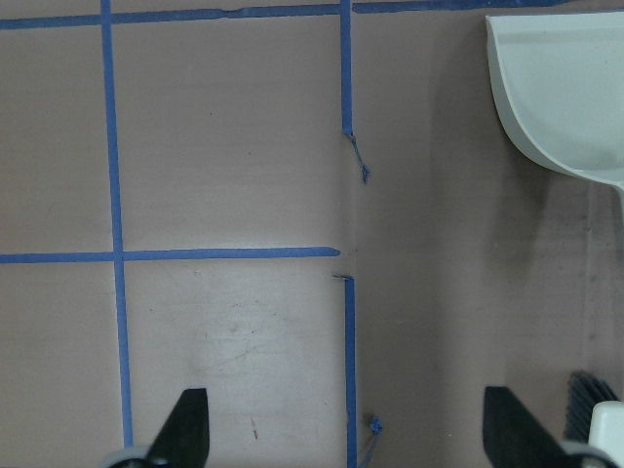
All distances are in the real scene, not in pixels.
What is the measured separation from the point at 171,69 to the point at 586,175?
0.401m

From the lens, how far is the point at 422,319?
466mm

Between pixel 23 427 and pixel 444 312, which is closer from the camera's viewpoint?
pixel 444 312

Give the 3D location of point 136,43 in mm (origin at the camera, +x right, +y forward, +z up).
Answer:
(-180, 456, 195)

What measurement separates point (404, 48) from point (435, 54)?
0.102 feet

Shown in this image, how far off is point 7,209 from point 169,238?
0.176m

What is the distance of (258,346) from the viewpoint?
47.6 cm

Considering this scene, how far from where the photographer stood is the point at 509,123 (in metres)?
0.418

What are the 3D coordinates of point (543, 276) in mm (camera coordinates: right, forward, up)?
(232, 457, -41)

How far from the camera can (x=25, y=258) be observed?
0.479 metres

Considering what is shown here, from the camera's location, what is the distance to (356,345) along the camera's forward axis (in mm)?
471

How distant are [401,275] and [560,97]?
9.17 inches

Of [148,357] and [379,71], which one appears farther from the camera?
[148,357]

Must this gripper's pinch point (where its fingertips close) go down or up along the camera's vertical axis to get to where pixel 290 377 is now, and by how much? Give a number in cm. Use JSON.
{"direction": "down", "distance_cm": 9.2}

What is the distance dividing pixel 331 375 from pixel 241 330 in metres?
0.107

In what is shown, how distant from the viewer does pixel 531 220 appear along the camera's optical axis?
0.454 m

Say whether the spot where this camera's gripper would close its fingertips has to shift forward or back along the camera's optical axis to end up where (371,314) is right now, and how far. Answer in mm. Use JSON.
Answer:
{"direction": "forward", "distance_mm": 307}

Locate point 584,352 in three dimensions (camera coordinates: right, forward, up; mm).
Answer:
(276, 461, -119)

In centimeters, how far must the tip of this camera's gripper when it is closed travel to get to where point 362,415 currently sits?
34.4

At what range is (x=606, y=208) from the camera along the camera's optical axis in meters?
0.450

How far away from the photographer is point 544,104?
443 mm

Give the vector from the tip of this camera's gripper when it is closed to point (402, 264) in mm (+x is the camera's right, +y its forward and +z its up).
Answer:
(77, 302, 28)

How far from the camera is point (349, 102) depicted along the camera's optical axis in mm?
452

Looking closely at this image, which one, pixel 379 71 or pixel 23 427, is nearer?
pixel 379 71

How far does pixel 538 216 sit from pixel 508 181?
1.84 inches
